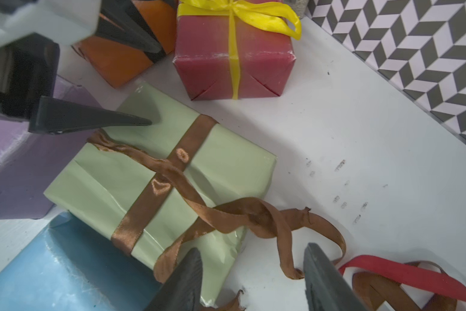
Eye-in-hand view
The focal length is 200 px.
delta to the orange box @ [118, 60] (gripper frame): 15.9 centimeters left, 5.7 centimeters up, 22.4 centimeters forward
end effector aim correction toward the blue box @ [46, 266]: 14.0 centimeters left, 5.5 centimeters down
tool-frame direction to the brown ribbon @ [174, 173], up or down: down
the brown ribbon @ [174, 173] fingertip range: 10.9 centimeters
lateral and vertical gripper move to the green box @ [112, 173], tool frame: 11.6 centimeters left, 2.2 centimeters down
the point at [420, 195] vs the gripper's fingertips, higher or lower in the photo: higher
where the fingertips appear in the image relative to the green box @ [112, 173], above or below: below
